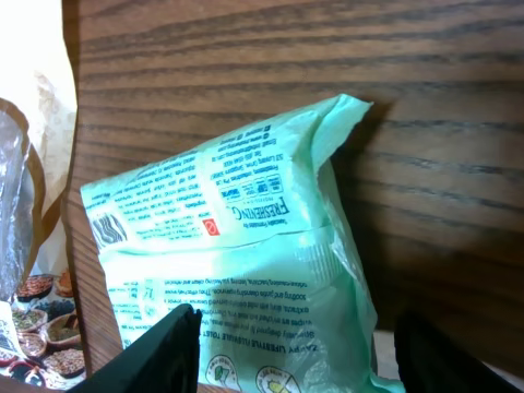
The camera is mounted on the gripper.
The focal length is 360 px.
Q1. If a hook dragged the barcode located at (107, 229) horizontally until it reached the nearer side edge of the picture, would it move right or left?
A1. Left

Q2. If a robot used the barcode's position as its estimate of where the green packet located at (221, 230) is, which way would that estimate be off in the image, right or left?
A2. Left

